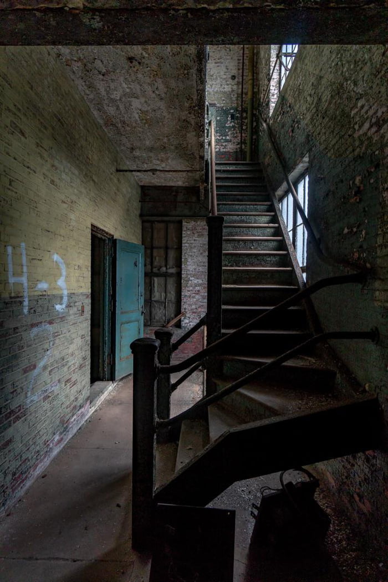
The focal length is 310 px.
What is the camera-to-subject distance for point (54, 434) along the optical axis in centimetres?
298

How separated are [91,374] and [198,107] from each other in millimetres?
4113

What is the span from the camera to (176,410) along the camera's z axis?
4.02 m

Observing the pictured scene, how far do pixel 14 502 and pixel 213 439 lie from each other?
1617 mm

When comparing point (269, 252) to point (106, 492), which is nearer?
point (106, 492)

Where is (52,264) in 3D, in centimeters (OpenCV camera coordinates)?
(-137, -26, 298)

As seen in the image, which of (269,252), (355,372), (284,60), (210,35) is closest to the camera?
(210,35)

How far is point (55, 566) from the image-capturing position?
6.06 ft

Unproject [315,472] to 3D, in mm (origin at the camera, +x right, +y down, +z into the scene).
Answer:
(998, 1489, 2510)

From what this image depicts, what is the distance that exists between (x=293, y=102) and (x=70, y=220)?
3.25 metres

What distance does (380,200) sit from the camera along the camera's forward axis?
1.88 m

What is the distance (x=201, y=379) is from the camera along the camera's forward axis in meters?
5.43

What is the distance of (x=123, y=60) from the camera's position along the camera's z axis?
287 centimetres

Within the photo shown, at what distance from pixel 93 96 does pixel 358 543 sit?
4644mm

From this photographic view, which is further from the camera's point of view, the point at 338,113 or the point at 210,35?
the point at 338,113

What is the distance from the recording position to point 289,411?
208cm

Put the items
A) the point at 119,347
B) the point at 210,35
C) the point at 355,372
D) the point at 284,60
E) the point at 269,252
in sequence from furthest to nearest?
the point at 284,60 > the point at 119,347 > the point at 269,252 > the point at 355,372 > the point at 210,35

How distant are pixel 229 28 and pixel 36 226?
7.17ft

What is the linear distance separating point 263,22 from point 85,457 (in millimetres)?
3495

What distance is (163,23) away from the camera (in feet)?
3.76

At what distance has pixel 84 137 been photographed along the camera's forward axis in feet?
12.1

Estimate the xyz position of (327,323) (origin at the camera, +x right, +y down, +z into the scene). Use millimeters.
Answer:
(1234, 304, 2822)

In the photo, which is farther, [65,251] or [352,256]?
[65,251]
